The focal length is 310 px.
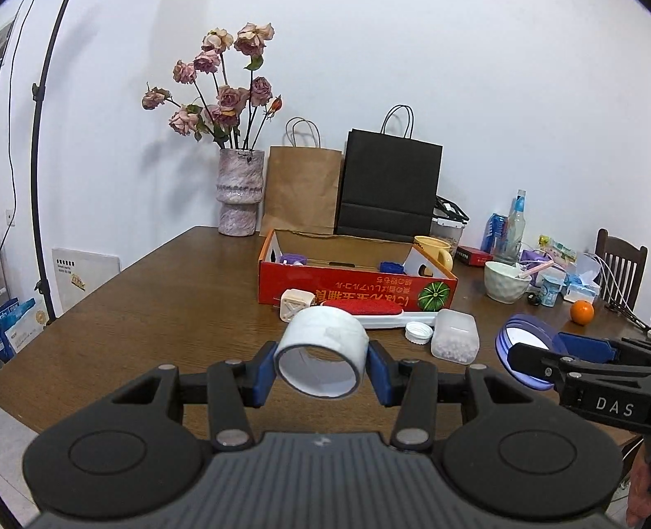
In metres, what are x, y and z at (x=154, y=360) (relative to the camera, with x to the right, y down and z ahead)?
(-0.196, 0.108, 0.301)

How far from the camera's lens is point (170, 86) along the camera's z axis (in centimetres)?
76.9

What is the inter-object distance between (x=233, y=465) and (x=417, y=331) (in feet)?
1.309

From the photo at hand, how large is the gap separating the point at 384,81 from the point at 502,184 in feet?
1.638

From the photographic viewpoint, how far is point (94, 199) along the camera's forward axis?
2.892 feet

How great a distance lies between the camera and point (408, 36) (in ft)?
2.374

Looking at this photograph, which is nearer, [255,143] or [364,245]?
[364,245]

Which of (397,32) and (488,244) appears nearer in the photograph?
(397,32)

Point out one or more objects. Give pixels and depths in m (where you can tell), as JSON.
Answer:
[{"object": "open red cardboard box", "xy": [354, 281], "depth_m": 0.465}, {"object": "wooden counter", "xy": [160, 294], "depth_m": 0.448}, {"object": "tape roll", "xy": [322, 347]}, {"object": "clear lidded tub", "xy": [454, 334]}]

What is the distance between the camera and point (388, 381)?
0.325 ft

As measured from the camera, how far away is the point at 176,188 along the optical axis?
882mm

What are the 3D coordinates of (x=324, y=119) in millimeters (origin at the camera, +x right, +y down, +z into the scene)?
(-1, -418, 819)

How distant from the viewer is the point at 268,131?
83.0 cm

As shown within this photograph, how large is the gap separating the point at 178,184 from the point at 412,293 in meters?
0.787

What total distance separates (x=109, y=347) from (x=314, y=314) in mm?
316

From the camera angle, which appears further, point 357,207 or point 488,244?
point 488,244

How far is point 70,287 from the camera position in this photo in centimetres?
98.3

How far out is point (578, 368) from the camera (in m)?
0.112
